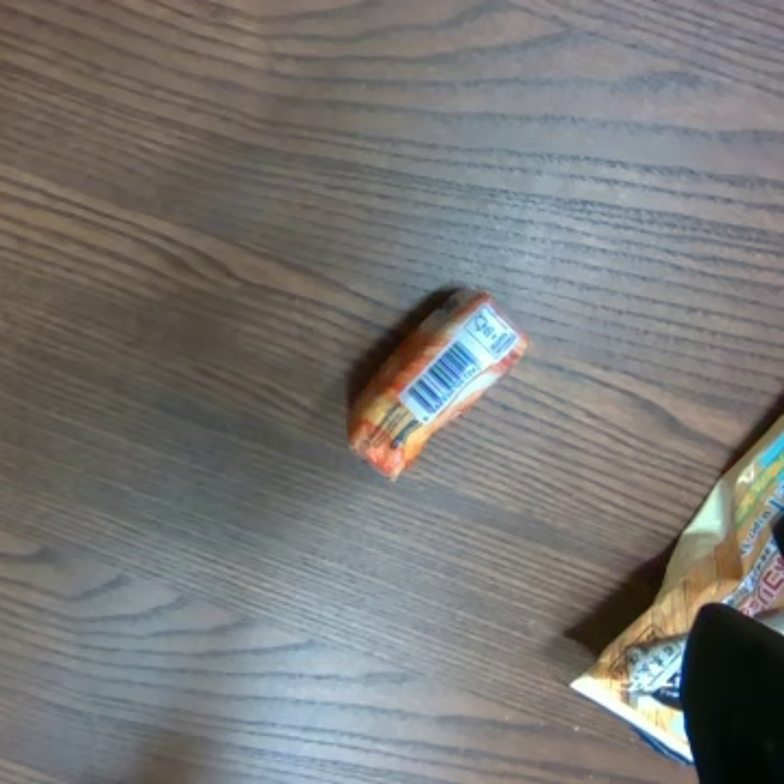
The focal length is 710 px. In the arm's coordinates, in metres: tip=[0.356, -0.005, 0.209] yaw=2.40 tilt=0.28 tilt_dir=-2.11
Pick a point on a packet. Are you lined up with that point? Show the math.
Packet: pixel (462, 349)
Spot straight below the gripper: (327, 384)
Error right in the picture ~ 0.048 m
Error up in the picture ~ 0.023 m
Picture right, in the arm's axes = (cos(yaw), sin(yaw)) = (cos(2.40), sin(2.40)) = (-0.737, 0.675)
Picture up, in the arm's axes = (-sin(yaw), cos(yaw)) = (-0.675, -0.737)
Move = error right * picture right + error up * picture up = 0.048 * (-0.737, 0.675) + 0.023 * (-0.675, -0.737) = (-0.051, 0.015) m
Goal = tip + move = (0.356, -0.005) + (-0.051, 0.015) = (0.305, 0.010) m
Distance to move = sqrt((-0.051)**2 + 0.015**2) = 0.053 m
Lined up (within 0.02 m)? 0.053 >= 0.02, so no
